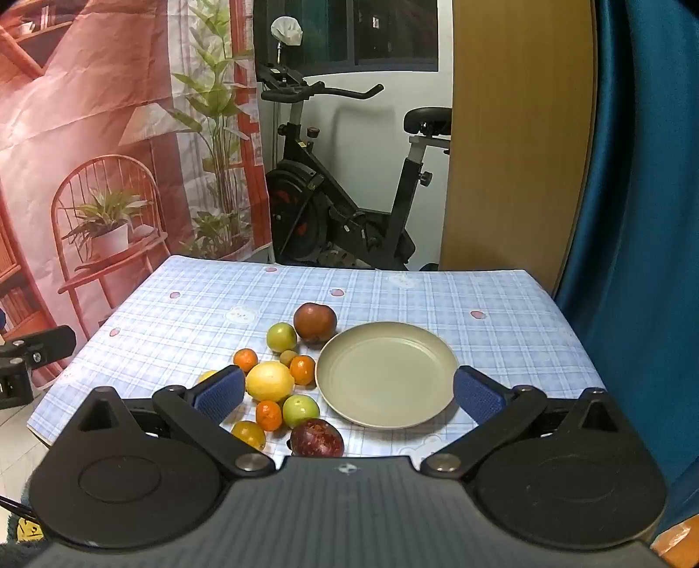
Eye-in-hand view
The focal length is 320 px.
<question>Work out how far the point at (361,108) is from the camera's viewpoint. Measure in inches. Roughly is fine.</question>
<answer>55 in</answer>
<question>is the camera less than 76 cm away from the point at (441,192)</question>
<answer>no</answer>
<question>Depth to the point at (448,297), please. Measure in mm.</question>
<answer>631 mm</answer>
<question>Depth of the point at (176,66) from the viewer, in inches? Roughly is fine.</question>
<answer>33 in</answer>
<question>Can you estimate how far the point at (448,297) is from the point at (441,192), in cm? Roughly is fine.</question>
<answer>91 cm</answer>
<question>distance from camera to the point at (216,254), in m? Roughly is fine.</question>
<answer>1.32 m</answer>
